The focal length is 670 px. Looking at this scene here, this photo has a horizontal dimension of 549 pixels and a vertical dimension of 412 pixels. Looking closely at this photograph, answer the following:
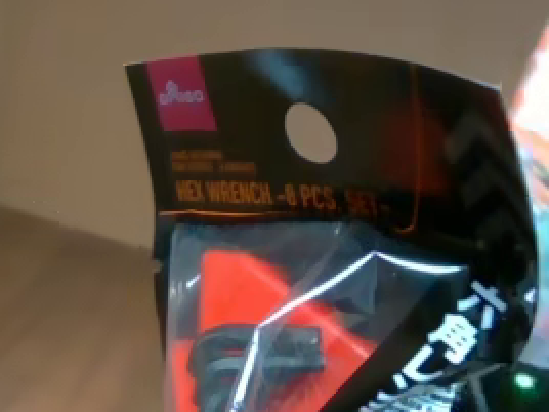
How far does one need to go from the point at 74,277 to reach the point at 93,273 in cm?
3.3

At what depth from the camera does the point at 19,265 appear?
2.943ft

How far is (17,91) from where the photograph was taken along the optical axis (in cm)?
98.8

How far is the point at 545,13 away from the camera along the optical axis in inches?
34.37

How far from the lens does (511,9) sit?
874 mm

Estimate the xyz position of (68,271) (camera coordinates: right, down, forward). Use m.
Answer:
(-0.296, 0.094, 0.925)

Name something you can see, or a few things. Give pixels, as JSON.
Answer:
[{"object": "hex wrench set package", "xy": [339, 281]}]

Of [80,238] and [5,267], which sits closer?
[5,267]

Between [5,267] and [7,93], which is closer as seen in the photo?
[5,267]

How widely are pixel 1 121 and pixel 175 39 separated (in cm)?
31.0

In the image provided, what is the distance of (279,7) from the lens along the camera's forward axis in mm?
912

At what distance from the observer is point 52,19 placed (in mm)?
949

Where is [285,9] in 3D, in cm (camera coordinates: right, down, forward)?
(1.2, -26.4, 91.3)

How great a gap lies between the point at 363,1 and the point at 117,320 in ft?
1.730

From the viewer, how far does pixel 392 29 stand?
2.969ft

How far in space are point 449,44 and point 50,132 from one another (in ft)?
1.936

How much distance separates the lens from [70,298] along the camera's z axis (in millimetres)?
867
